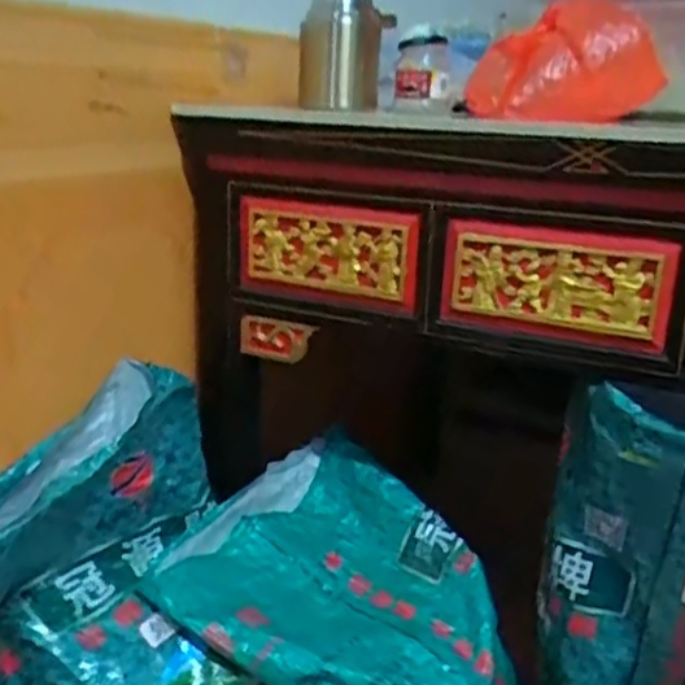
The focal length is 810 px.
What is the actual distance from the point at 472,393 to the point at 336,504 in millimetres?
287

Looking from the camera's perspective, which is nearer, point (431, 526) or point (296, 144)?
point (296, 144)

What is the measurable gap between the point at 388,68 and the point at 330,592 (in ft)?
2.40

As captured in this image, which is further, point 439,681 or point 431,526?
point 431,526

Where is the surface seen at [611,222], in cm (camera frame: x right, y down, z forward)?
(27.6, -12.3, 84.0)

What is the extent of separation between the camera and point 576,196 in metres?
0.84

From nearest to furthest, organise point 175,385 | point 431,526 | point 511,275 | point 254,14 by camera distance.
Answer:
point 511,275 → point 175,385 → point 431,526 → point 254,14

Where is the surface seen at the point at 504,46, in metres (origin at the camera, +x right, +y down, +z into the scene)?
(0.198, -0.364, 1.009)

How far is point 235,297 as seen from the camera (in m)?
1.13

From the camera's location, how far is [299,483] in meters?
1.23

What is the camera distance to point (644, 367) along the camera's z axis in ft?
2.86

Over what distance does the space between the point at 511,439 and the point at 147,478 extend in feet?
1.60

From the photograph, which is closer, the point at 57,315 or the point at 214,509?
the point at 57,315

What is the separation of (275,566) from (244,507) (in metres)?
0.10

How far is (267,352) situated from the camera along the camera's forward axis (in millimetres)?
1127

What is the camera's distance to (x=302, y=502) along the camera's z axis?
4.012 feet

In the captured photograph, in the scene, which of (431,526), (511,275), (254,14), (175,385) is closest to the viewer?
(511,275)

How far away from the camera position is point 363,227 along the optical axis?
0.98 meters

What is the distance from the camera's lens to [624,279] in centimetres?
85.9

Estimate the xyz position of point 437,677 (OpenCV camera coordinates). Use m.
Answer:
(0.116, 0.407, 0.977)

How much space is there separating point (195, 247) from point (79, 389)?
0.25 meters

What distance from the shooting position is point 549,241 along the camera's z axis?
2.896 ft

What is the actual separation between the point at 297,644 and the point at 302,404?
15.75 inches
